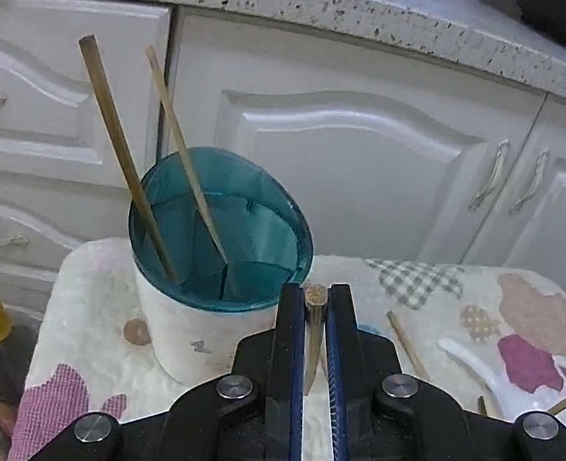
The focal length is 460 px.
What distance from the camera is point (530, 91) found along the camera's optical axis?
1.528 feet

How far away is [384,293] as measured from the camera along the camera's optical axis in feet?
1.470

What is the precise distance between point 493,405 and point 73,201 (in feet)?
1.646

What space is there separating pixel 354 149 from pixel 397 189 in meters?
0.085

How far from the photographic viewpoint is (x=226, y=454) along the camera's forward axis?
0.069 m

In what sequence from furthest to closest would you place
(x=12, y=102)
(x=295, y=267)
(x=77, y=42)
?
(x=12, y=102), (x=77, y=42), (x=295, y=267)

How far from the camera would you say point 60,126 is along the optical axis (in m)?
0.435

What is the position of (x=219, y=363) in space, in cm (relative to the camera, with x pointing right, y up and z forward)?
(-4.3, -9.0, 29.6)

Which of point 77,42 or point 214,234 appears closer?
point 214,234

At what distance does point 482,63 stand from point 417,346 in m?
0.295

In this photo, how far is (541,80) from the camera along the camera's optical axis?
0.437 m

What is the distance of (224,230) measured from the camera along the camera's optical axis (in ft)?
1.113

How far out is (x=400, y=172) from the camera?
53.2 centimetres

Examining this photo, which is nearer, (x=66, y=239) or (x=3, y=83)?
(x=3, y=83)

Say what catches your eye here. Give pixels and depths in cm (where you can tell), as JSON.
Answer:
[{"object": "white floral cup", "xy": [188, 337], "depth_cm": 27.4}, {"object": "white spoon", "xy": [473, 365], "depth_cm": 39.7}, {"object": "loose chopstick", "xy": [408, 348]}, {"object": "wooden chopstick", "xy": [315, 342]}]

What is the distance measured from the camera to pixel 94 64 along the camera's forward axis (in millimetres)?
205

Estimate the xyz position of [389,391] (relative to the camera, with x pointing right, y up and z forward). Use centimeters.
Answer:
(1.8, -2.9, 7.6)

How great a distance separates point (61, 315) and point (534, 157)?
574mm
